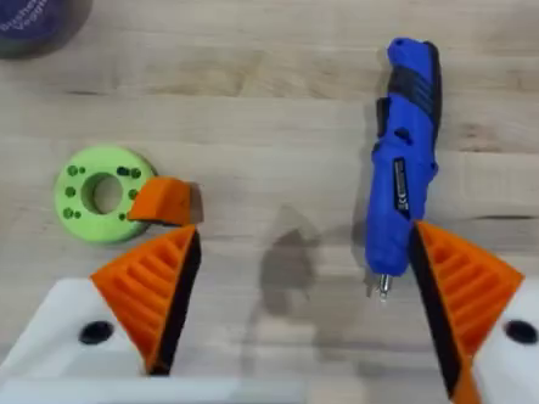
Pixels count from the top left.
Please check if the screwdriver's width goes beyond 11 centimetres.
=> no
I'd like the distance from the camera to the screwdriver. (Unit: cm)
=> about 36.2 centimetres
